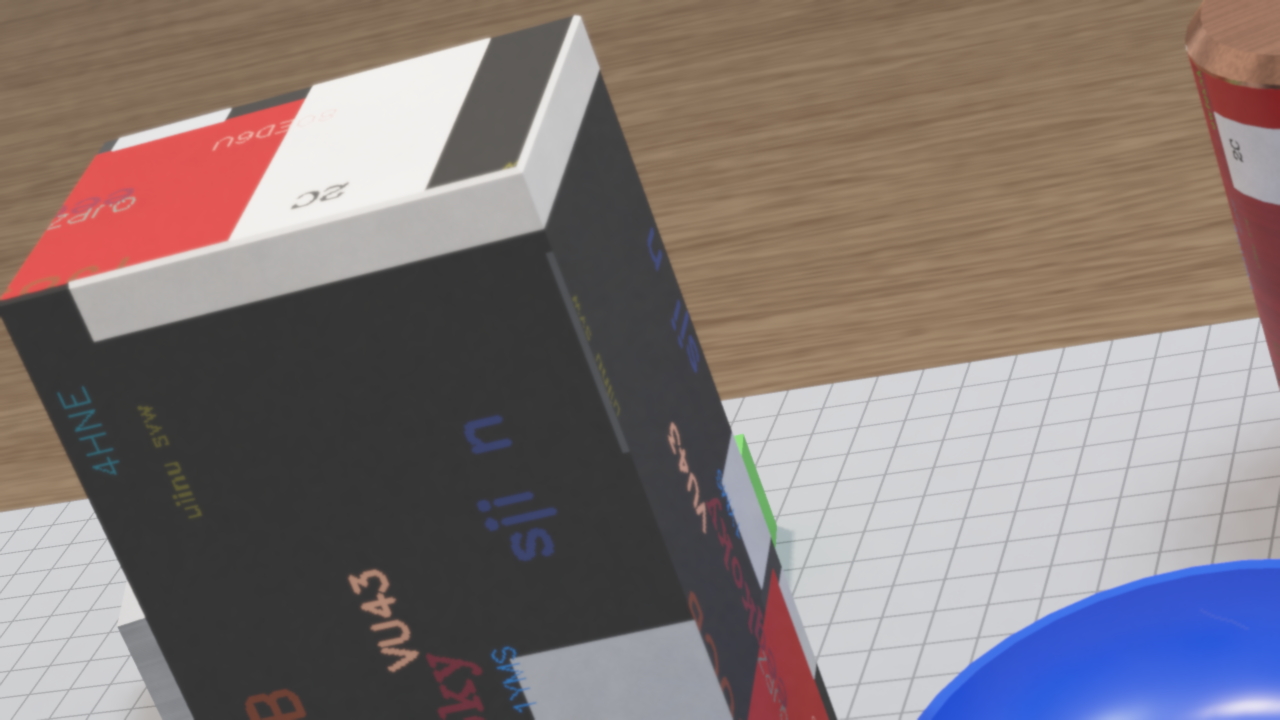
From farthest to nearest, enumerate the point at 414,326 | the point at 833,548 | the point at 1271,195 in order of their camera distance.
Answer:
the point at 833,548
the point at 1271,195
the point at 414,326

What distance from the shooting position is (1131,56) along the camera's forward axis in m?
2.993

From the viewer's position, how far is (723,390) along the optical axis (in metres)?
2.651

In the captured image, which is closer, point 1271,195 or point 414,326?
point 414,326

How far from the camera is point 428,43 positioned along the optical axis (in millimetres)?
3736

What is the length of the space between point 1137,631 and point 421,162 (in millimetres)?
175

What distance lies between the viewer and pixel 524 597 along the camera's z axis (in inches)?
20.58

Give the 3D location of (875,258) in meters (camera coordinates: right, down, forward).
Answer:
(0.217, -0.094, 2.783)

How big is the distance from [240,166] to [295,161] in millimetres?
13

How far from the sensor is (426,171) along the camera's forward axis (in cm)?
49.5

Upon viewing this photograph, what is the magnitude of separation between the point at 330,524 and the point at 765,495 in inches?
7.43

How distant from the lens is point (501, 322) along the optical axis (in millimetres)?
497

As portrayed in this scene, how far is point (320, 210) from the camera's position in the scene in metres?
0.495

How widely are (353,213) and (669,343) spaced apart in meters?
0.079

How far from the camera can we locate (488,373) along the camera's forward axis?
1.646 feet

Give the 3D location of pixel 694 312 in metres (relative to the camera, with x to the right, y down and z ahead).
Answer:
(0.051, -0.044, 2.809)

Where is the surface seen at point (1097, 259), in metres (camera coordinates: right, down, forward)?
(0.400, -0.088, 2.634)

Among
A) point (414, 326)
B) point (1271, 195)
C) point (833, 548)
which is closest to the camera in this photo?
point (414, 326)

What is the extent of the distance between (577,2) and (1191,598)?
3.152m

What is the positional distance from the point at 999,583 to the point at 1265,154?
12.0 cm

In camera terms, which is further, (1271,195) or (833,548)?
(833,548)

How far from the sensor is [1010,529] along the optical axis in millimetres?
660
